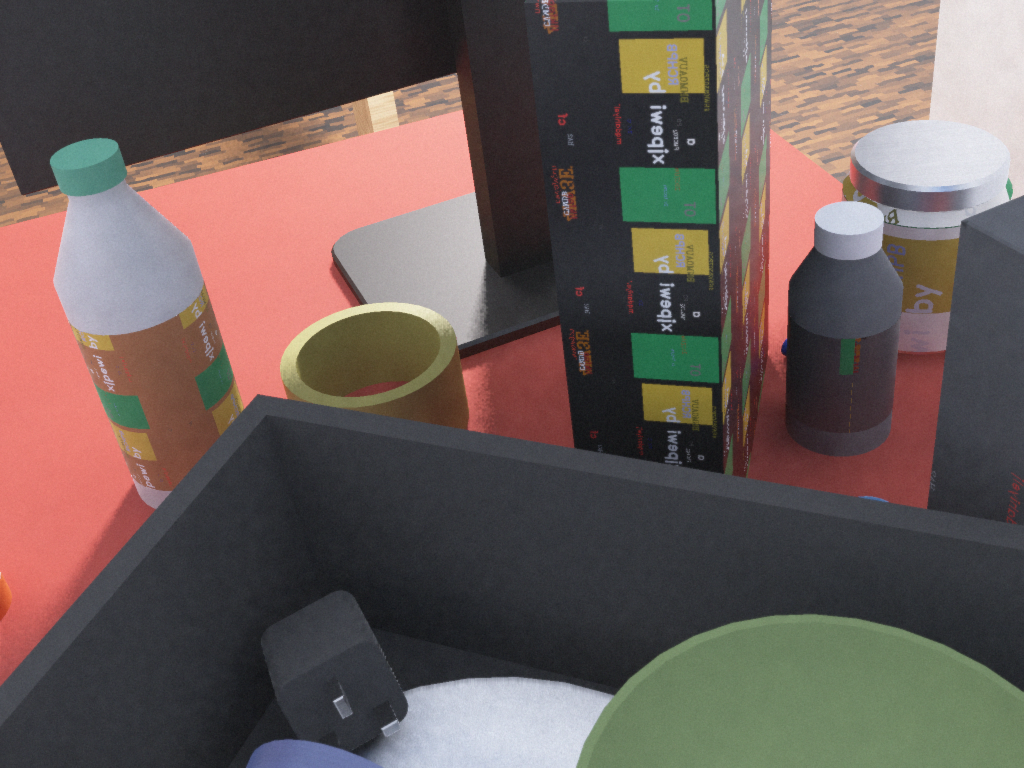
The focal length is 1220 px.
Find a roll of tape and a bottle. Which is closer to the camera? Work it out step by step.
Roll of tape: pixel (377, 358), depth: about 68.0 cm
Bottle: pixel (141, 320), depth: about 55.3 cm
Compare the depths: 55.3 < 68.0
Closer: bottle
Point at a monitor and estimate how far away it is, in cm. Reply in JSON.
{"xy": [290, 71], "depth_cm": 65.3}
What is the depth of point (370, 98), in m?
2.065
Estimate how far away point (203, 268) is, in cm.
81.9
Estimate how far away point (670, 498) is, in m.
0.420
